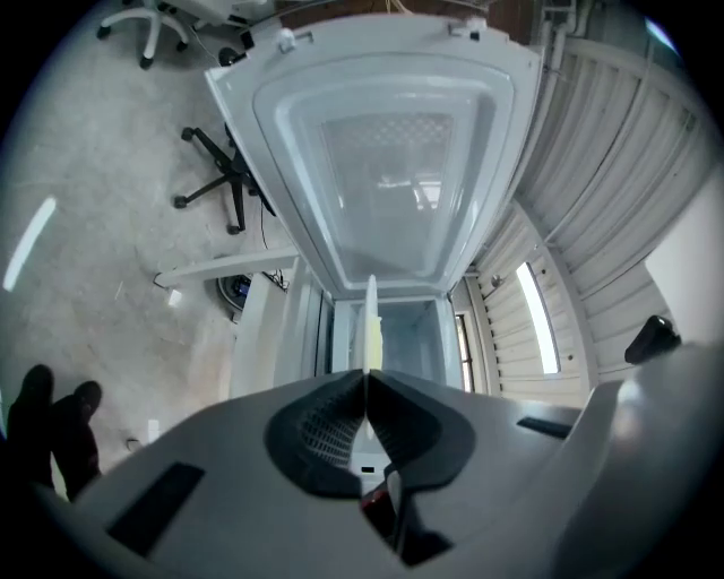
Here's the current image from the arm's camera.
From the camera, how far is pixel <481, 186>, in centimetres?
About 14.0 centimetres.
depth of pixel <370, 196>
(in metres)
I'd say 0.173 metres.
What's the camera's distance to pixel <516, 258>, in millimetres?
1777 millimetres from the camera.
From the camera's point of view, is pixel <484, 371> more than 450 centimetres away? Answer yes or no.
no
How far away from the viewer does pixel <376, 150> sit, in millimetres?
Looks like 132 millimetres.
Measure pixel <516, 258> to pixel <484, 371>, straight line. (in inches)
That's roughly 70.3 inches.
